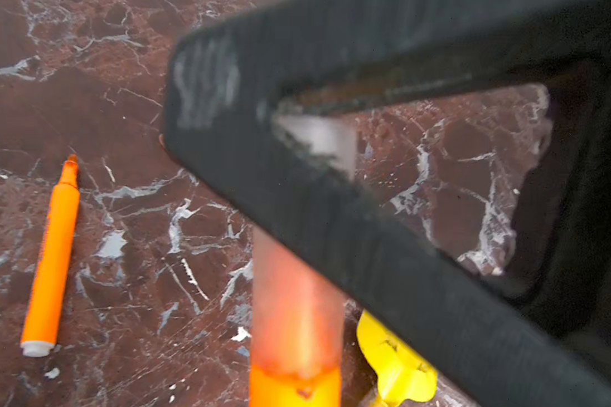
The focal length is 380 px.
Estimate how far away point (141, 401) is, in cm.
21.5
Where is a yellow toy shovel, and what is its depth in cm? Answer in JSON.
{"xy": [406, 372], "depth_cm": 24.2}
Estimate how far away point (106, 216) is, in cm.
25.1
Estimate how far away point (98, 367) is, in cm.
21.5
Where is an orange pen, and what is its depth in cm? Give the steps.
Pixel: (53, 265)
Endpoints: (35, 356), (76, 159)
Size in pixels = √((76 − 35)² + (356 − 159)²) = 201 px
Physical size ≈ 12.1 cm
Depth = focal length × physical size ÷ size in pixels = 380 × 12.1 ÷ 201 = 22.9 cm
